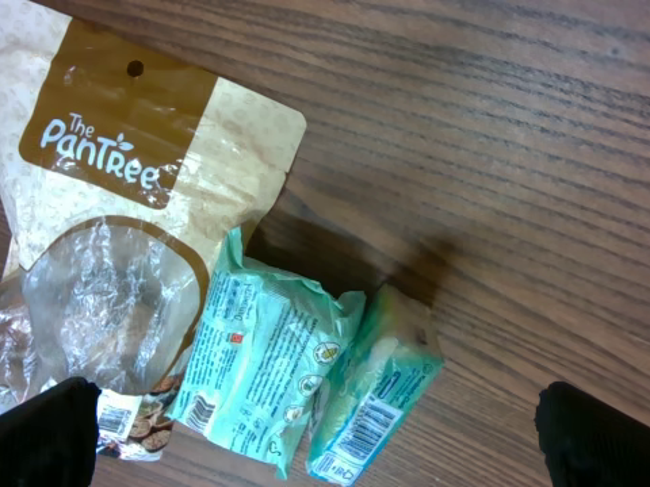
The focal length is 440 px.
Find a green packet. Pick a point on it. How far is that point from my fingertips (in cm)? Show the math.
Where the fingertips would meet: at (327, 402), depth ≈ 9.5 cm
Green packet: at (276, 330), depth ≈ 19.9 cm
Ahead = object depth - fingertip depth = 19.9 - 9.5 = 10.4 cm
Right of the fingertips ≈ -2.3 cm
Down from the fingertips ≈ 0.6 cm
Total distance = sqrt(ahead^2 + right^2 + down^2) = sqrt(10.4^2 + (-2.3)^2 + 0.6^2) = 10.7 cm
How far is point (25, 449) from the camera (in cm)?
7.0
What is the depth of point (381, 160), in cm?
20.0
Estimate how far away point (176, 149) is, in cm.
19.2
